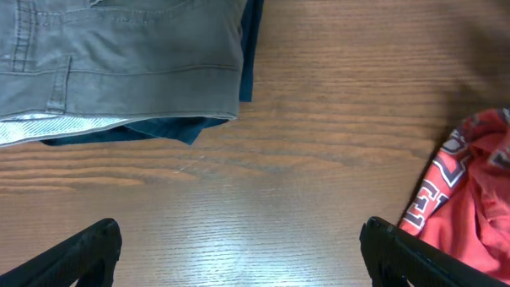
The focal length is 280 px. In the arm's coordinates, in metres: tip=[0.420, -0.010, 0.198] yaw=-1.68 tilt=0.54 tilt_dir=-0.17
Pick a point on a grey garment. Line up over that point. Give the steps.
Grey garment: at (111, 50)
Where the gripper would land: (233, 181)
Gap right in the image ≈ -0.097 m
Gap up in the image ≈ 0.108 m
Image right, in the arm's axes = (cos(yaw), sin(yaw)) = (cos(-1.68), sin(-1.68)) = (-0.109, -0.994)
Image up, in the arm's axes = (-sin(yaw), cos(yaw)) = (0.994, -0.109)
Move = gap right * image right + gap up * image up = -0.097 * (-0.109, -0.994) + 0.108 * (0.994, -0.109) = (0.118, 0.085) m
Goal = tip + move = (0.420, -0.010) + (0.118, 0.085) = (0.538, 0.075) m
Length of the move = sqrt(0.118^2 + 0.085^2) = 0.145 m
Lined up before moving (within 0.02 m)? 0.145 >= 0.02, so no
